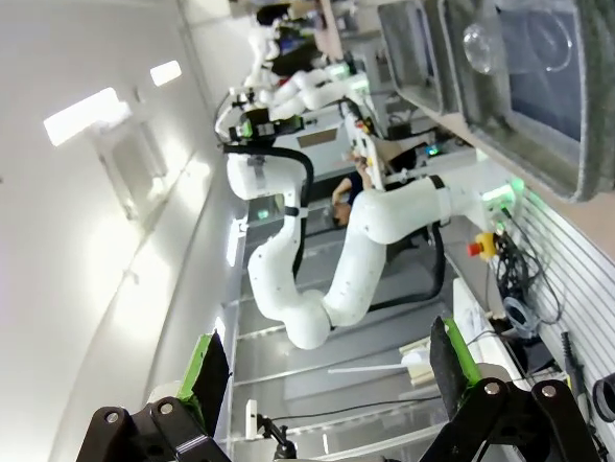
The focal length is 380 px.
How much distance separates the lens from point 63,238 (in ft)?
6.298

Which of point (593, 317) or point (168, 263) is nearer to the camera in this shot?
point (593, 317)

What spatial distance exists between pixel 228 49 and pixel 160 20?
1533mm

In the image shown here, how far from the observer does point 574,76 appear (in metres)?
0.333

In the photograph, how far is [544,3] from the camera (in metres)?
0.324

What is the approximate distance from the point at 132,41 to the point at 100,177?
2.091 m

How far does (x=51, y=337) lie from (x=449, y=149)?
2.750 m

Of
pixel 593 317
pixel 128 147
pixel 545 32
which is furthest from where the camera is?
pixel 128 147

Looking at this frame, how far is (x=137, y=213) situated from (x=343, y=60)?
6.452 ft

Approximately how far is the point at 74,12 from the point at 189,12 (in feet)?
11.715

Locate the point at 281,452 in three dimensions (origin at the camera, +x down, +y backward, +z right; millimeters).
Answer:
(461, -707, -57)

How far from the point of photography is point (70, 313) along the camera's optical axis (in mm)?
1795

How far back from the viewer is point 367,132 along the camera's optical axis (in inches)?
97.56

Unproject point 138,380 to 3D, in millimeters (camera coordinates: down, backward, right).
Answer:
(961, -2172, -1096)

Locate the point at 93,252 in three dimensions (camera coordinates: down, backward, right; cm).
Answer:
(13.2, -217.4, -136.4)

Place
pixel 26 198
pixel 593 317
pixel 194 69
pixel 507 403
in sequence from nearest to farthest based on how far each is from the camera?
pixel 507 403, pixel 593 317, pixel 26 198, pixel 194 69

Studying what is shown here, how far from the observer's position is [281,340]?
376.6 centimetres

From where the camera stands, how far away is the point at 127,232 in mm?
2662

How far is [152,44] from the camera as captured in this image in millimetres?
4183

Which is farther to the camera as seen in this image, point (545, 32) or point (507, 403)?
point (545, 32)

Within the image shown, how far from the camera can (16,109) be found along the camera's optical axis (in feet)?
5.529

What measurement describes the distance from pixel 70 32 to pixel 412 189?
3051mm

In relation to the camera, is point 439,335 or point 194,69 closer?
point 439,335
